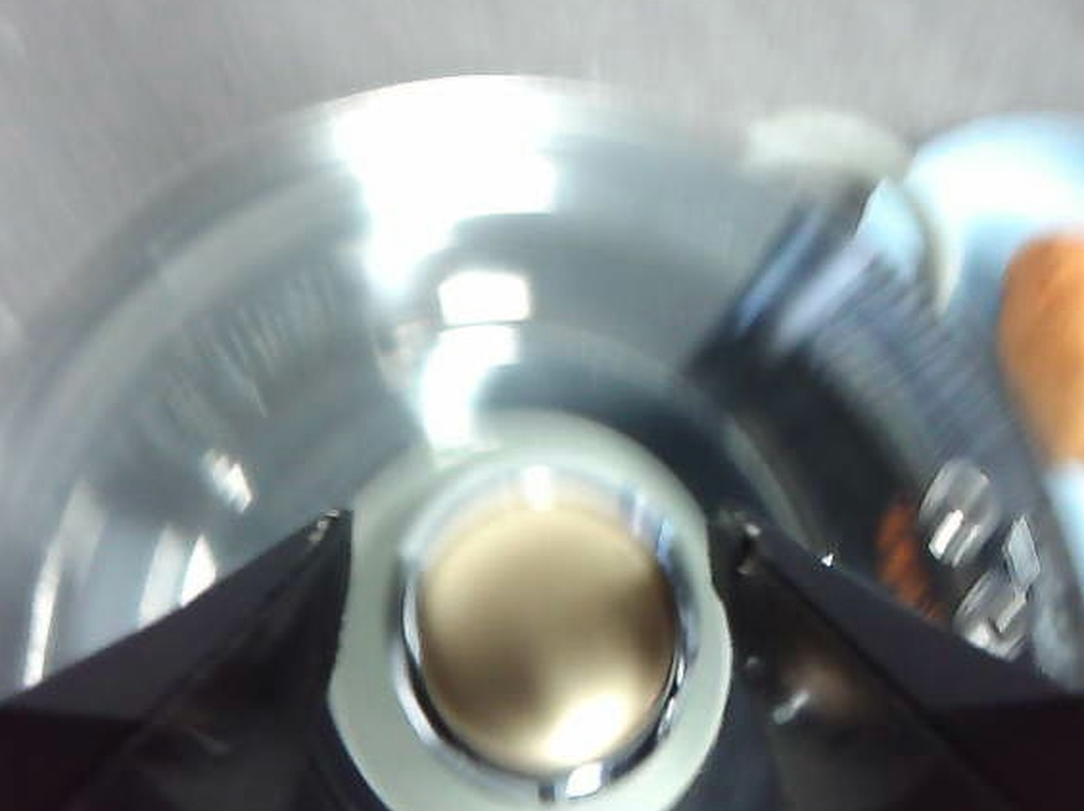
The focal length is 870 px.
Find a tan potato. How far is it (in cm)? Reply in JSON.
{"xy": [1067, 307], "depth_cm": 32.0}
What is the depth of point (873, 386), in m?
0.206
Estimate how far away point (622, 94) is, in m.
0.383
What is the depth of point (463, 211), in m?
0.224
